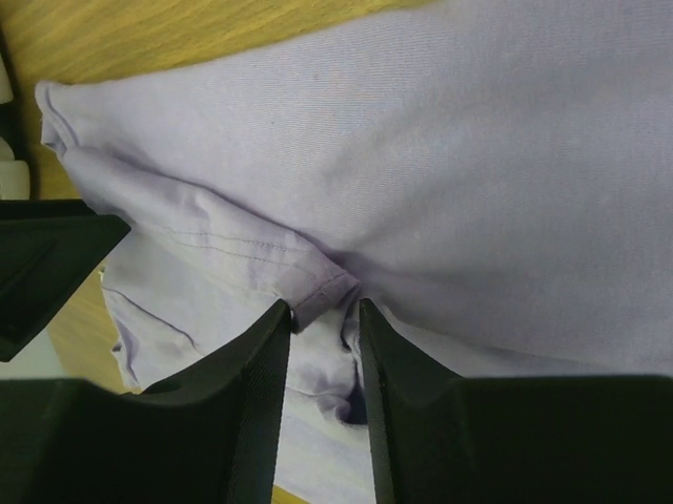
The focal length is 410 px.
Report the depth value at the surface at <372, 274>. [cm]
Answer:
15.7 centimetres.
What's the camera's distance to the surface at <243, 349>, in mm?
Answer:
98 millimetres.
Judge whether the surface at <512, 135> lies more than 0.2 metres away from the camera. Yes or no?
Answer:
No.
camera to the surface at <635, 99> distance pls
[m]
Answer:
0.089 metres.
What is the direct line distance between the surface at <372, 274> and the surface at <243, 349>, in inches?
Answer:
2.8 inches.
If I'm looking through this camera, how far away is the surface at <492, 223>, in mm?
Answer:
120 millimetres.
